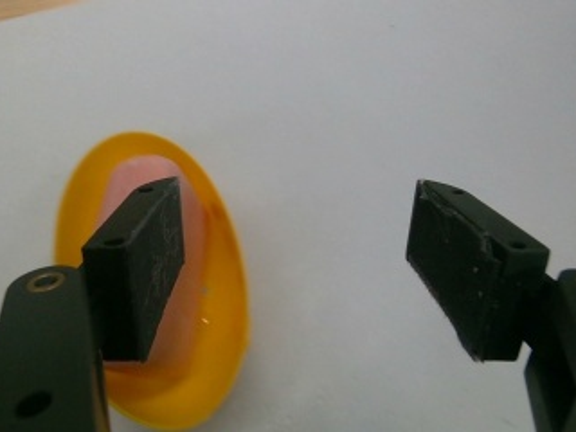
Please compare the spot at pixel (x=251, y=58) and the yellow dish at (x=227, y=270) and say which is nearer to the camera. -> The yellow dish at (x=227, y=270).
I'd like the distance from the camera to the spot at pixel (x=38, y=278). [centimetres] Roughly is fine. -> Around 7 cm.
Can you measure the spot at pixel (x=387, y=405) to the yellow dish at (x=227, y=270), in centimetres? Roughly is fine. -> The distance is about 10 cm.
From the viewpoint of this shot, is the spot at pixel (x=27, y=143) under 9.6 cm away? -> Nope
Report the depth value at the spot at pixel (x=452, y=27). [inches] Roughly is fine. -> 13 in or so.
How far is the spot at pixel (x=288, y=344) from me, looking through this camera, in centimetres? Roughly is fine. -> About 20 cm from the camera.
